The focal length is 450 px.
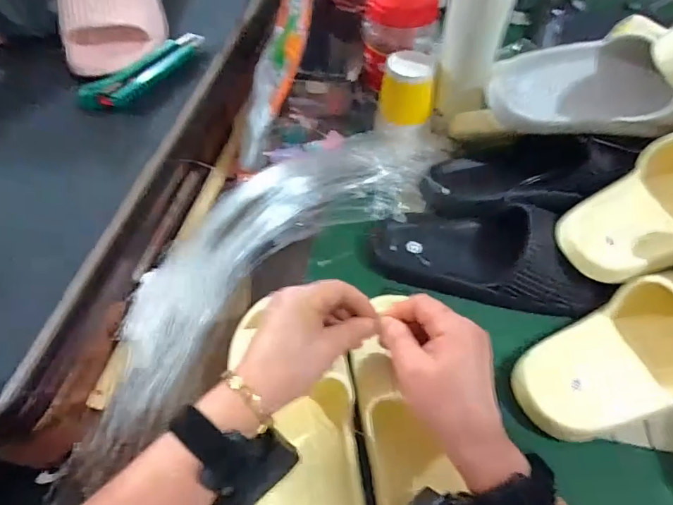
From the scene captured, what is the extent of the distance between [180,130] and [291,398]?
11.93 inches

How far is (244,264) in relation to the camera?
476 millimetres

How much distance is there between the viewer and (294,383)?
31.4 centimetres

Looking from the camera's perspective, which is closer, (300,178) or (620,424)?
(620,424)

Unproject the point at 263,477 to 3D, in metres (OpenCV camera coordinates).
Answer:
(-0.053, 0.164, 0.328)

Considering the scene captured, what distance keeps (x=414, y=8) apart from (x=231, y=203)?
0.313 meters

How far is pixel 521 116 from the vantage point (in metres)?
0.470

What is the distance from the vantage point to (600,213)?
431 millimetres

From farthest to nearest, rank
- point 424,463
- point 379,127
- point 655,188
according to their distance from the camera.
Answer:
point 379,127, point 655,188, point 424,463

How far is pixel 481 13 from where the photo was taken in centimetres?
48.5

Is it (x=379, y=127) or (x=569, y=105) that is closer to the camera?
(x=569, y=105)

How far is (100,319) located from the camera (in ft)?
1.315

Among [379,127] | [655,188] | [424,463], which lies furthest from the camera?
[379,127]

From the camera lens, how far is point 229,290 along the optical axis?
1.510 feet

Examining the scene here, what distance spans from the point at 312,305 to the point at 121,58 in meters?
0.371

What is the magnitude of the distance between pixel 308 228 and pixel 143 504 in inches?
12.09

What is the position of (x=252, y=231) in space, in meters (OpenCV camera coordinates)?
(-0.093, -0.023, 0.497)

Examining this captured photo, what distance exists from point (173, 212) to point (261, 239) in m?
0.097

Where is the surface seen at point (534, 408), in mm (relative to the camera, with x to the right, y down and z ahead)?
(172, 136, 391)

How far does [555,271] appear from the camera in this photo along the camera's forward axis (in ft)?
1.389

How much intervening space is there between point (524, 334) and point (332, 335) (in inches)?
8.39

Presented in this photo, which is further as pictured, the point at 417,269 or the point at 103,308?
the point at 417,269

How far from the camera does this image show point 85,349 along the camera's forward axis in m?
0.388
